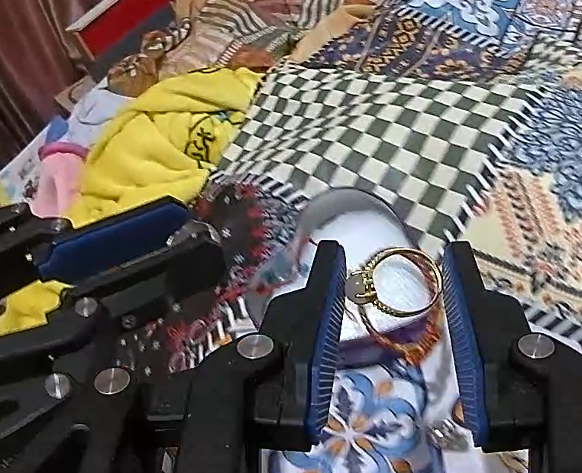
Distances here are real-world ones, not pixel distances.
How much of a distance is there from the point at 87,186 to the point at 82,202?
2.2 centimetres

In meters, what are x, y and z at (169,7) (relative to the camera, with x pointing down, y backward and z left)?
(-0.583, -1.125, 0.346)

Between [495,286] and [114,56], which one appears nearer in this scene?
[495,286]

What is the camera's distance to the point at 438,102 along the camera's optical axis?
29.9cm

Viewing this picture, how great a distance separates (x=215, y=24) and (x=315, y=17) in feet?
0.667

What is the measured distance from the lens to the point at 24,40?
4.617 feet

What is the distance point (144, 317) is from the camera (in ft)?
0.436

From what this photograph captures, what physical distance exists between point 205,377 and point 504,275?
20.2 centimetres

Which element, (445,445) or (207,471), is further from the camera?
(445,445)

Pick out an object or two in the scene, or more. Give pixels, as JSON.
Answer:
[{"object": "gold ring", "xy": [399, 284]}]

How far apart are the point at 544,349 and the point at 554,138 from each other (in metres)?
0.223

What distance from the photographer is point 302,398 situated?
0.253 ft

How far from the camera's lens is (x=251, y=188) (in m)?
0.332

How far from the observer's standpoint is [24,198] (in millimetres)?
842

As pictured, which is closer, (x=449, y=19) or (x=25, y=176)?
(x=449, y=19)

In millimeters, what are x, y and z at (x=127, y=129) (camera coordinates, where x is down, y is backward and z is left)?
(-119, -536, 201)

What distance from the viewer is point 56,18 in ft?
4.840

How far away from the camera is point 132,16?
3.571ft
